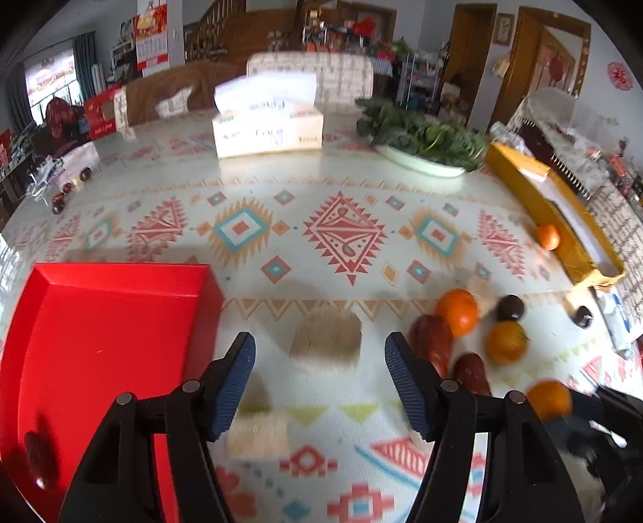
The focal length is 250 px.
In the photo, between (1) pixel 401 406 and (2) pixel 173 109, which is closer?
(1) pixel 401 406

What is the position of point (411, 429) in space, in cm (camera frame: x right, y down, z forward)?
(5.4, 9.5, 11.9)

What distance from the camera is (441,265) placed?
19.8cm

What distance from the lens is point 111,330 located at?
0.441 feet

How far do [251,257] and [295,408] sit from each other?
117mm

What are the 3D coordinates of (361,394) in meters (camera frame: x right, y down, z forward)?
(0.024, 0.073, 0.133)

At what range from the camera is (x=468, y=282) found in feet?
0.55

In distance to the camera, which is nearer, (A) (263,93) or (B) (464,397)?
(B) (464,397)

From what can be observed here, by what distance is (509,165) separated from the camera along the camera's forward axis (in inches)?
11.95

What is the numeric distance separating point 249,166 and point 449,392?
0.30 m

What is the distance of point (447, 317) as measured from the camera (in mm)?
143

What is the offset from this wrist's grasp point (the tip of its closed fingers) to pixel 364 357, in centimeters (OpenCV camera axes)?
(2.7, 1.9, 1.7)

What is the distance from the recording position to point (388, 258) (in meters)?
0.20

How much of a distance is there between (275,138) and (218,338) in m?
0.25

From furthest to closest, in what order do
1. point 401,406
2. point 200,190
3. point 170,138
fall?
point 170,138 > point 200,190 > point 401,406

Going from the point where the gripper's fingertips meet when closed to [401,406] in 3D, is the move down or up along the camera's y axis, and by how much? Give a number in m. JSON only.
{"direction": "down", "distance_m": 0.047}

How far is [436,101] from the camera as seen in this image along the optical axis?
2706 mm

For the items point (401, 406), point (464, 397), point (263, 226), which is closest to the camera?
point (464, 397)

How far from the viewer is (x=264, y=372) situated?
13.8 centimetres

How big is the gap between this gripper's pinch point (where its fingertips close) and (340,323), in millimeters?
33

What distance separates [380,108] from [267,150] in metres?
0.19

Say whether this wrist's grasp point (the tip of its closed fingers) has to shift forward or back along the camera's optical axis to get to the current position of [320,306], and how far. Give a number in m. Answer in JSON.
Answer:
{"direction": "forward", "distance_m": 0.037}

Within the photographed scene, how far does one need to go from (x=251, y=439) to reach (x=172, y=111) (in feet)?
2.96

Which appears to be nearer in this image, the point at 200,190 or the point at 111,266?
the point at 111,266

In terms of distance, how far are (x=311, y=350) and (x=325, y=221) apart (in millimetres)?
119

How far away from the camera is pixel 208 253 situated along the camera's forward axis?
0.19 meters

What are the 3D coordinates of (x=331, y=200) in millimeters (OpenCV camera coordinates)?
(10, -70, 239)
